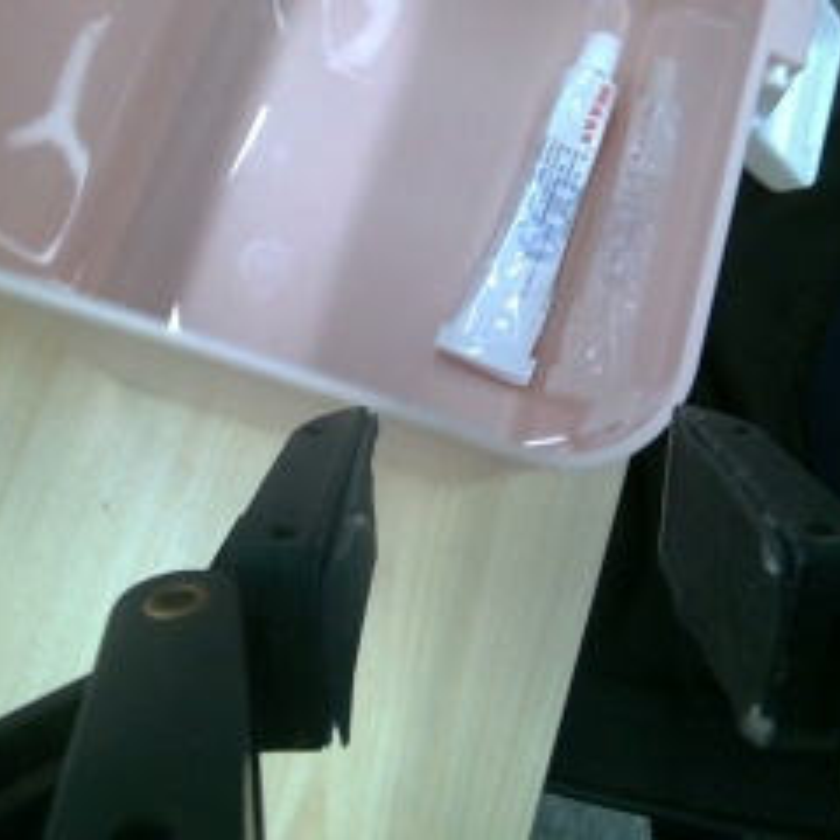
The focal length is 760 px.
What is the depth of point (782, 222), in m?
0.357
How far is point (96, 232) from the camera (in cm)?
24.5
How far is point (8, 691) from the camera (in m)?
0.230
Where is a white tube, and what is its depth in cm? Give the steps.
Pixel: (533, 218)
Edges: (480, 364), (614, 95)
Apparent size = √((614 − 480)² + (364 − 95)²) = 301 px
Physical size ≈ 10.7 cm
Distance = focal length × physical size ÷ apparent size = 760 × 10.7 ÷ 301 = 27.0 cm
